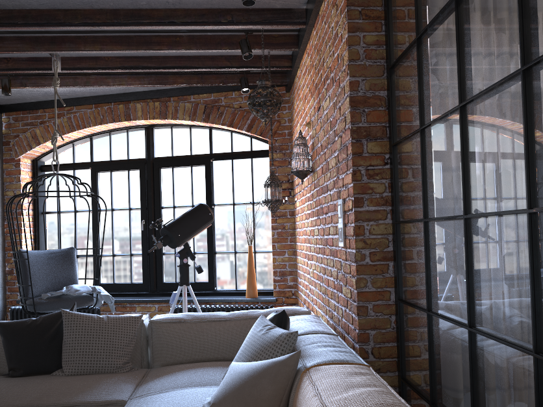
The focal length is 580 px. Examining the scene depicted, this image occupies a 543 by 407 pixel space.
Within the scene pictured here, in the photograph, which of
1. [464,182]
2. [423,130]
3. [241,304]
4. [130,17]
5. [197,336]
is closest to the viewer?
[464,182]

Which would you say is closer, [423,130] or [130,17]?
[423,130]

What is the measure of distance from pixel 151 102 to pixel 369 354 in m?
4.22

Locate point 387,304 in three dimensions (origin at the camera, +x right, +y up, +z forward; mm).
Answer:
(568, -496, 2798)

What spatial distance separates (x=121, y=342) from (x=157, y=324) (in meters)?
0.27

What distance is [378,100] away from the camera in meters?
2.85

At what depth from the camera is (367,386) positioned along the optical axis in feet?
6.15

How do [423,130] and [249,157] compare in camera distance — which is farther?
[249,157]

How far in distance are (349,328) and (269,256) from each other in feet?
135

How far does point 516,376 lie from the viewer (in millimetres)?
1601

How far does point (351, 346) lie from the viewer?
2964 mm

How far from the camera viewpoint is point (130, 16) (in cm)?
399

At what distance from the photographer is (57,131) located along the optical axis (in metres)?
4.84

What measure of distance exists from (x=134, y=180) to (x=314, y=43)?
135ft

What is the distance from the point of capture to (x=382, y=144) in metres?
2.84

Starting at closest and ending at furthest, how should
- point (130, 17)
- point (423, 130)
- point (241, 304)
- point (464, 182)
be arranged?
1. point (464, 182)
2. point (423, 130)
3. point (130, 17)
4. point (241, 304)

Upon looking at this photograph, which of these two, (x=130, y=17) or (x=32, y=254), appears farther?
(x=32, y=254)

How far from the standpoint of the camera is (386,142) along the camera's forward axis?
284 centimetres

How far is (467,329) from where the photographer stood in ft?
6.26

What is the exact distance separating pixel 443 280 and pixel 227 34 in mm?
3045

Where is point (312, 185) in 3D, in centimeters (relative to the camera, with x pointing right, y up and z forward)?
(31, 13, 433)

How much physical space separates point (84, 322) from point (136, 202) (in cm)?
4146

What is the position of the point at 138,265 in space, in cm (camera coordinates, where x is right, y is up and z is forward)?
(-1002, -471, 4349)
